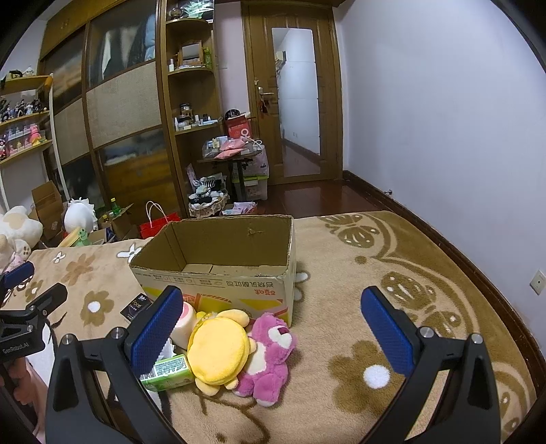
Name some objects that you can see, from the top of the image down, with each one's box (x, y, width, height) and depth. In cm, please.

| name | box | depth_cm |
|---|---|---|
| wooden door | [243, 2, 99, 182] | 157.1 |
| wicker basket | [189, 193, 39, 26] | 135.9 |
| red paper bag | [139, 201, 42, 38] | 94.4 |
| cardboard box | [99, 204, 36, 36] | 110.8 |
| cardboard box | [130, 216, 166, 110] | 41.4 |
| cardboard box | [88, 228, 19, 17] | 89.6 |
| black card | [120, 293, 32, 29] | 31.7 |
| yellow plush toy | [187, 309, 69, 87] | 20.3 |
| purple plush bear | [233, 313, 64, 94] | 19.4 |
| green tissue pack | [140, 355, 55, 37] | 18.4 |

